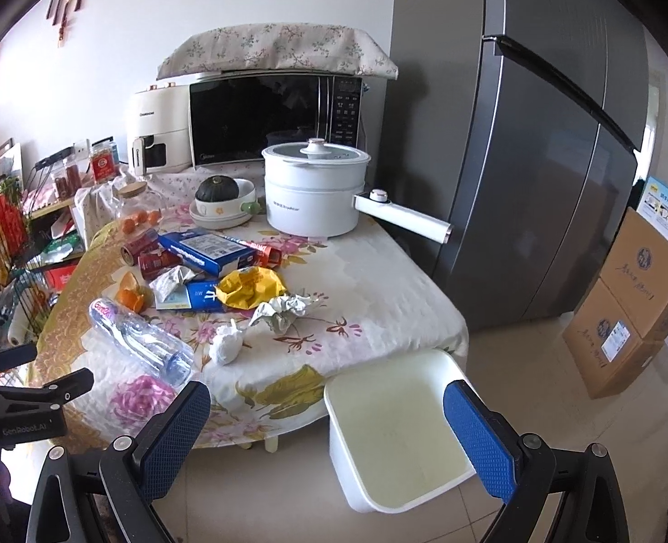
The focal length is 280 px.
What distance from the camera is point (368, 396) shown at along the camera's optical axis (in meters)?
0.454

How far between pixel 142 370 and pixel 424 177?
0.764 meters

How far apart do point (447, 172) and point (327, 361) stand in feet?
1.709

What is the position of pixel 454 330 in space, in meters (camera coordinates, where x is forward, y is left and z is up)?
(0.409, -0.192, -0.090)

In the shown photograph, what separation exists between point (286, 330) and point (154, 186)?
0.662m

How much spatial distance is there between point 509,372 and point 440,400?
1.431 ft

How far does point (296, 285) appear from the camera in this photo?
18.60 inches

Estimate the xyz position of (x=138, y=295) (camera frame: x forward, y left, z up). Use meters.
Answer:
(0.398, 0.336, -0.031)

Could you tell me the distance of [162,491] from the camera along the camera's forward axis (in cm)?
5.3

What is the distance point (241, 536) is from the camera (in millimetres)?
332

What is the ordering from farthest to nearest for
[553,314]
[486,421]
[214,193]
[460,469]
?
[553,314] > [214,193] > [460,469] > [486,421]

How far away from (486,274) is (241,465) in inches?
29.06

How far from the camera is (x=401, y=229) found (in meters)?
0.870

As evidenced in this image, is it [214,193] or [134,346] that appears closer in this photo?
[134,346]

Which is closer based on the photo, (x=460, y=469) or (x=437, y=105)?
(x=460, y=469)

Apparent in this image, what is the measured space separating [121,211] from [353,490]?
0.795 meters

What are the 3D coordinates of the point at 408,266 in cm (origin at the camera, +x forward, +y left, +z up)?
(55.0, -14.9, 1.2)

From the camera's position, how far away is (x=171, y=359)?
27.8cm

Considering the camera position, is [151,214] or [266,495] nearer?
[266,495]

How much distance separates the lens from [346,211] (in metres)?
0.581

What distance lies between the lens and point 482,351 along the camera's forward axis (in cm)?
76.1

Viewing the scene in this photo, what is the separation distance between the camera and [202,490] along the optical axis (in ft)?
1.302

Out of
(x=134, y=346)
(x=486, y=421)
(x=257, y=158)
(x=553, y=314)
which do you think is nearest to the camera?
(x=486, y=421)
